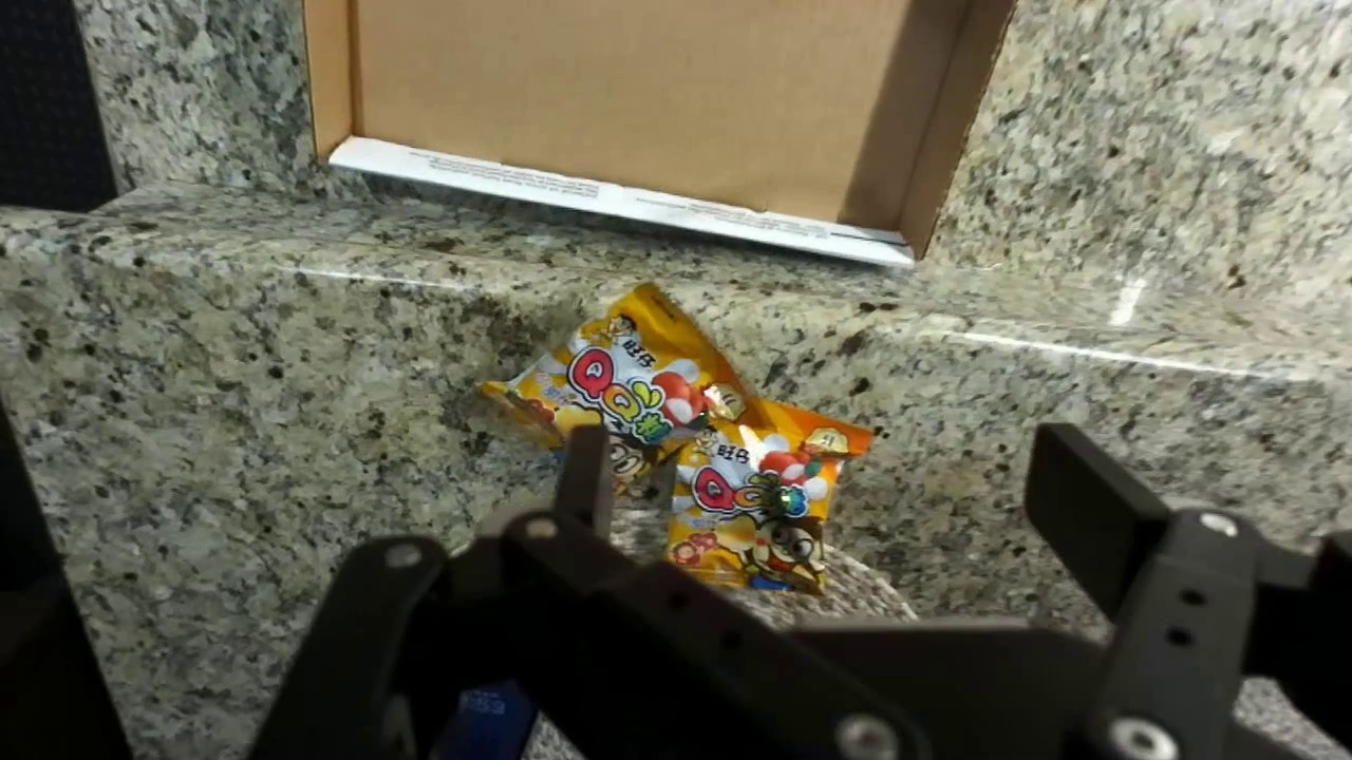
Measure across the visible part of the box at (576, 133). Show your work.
Actual size ≈ 33.1 cm
Opposite edges: (315, 133), (965, 133)
Size in the image = 965 - 315 = 650 px
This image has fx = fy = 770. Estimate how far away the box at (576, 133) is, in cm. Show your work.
Distance from the camera = focal length * actual size / size in the image = 770 * 33.1 / 650 = 39.2 cm
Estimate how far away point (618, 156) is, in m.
0.432
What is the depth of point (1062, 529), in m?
0.148
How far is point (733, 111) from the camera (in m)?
0.420
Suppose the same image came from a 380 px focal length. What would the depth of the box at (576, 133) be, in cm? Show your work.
Distance from the camera = focal length * actual size / size in the image = 380 * 33.1 / 650 = 19.4 cm
